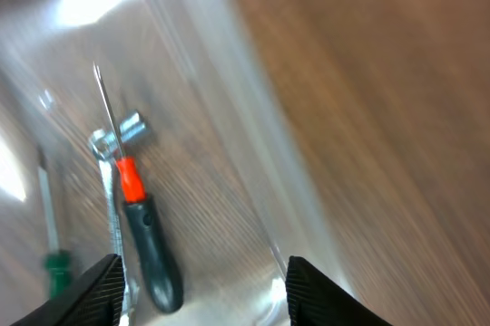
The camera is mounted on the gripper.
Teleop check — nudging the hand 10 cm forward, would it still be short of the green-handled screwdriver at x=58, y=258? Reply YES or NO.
NO
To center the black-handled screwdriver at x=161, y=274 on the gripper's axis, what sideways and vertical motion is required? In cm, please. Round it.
left: 3 cm and down: 7 cm
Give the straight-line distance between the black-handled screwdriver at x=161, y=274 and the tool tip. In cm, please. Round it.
9 cm
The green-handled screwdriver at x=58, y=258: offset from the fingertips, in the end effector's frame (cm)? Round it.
left: 9 cm, down: 6 cm and forward: 7 cm
